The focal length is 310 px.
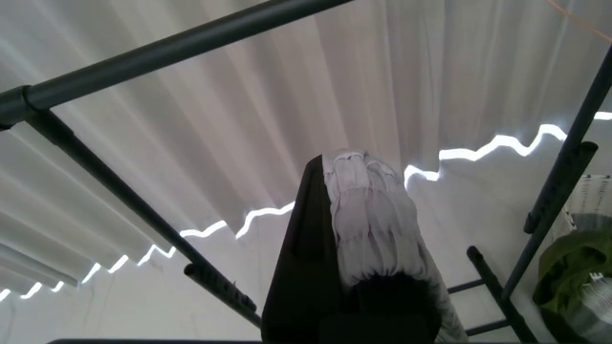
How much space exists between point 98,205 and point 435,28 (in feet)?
4.820

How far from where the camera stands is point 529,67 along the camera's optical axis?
1155 mm

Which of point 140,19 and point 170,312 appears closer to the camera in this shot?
point 140,19

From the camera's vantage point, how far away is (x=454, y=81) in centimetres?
116.0

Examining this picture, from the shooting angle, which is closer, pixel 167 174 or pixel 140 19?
pixel 140 19

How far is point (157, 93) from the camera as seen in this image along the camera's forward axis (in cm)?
101.4

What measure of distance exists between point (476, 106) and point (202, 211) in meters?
1.301

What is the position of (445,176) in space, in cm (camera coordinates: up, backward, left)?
(-0.7, -143.5, -64.7)

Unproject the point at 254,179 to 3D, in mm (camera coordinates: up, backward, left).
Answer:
(-20, -1390, 225)

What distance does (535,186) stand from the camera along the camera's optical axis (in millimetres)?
1286

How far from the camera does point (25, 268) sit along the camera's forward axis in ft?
4.864

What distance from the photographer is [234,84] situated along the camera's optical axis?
103.7cm

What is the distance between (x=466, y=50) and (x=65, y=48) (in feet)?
4.134

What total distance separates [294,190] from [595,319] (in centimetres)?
107.5

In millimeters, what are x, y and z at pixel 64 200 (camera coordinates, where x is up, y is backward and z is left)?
(-103, -1250, 982)

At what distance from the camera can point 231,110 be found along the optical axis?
3.636 feet

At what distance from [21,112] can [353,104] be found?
3.274 ft

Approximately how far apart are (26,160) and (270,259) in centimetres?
99.6

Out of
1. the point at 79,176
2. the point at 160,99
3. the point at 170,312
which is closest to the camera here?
the point at 160,99

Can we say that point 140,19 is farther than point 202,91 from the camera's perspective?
No

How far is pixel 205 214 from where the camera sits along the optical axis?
59.58 inches

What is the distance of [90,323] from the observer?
1425mm

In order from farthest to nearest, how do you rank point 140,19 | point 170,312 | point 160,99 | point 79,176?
point 170,312 → point 79,176 → point 160,99 → point 140,19
